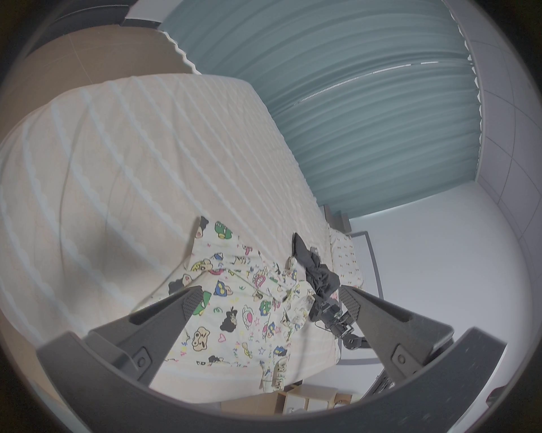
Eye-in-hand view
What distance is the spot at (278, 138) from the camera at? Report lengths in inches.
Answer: 39.2 inches.
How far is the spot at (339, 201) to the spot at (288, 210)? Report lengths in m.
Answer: 1.355 metres.
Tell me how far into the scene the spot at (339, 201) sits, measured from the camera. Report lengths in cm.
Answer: 182.1 centimetres.
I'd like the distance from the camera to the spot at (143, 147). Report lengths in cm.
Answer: 22.1 centimetres.
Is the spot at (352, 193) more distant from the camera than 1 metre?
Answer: Yes.
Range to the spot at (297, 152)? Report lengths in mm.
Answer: 1441 millimetres.
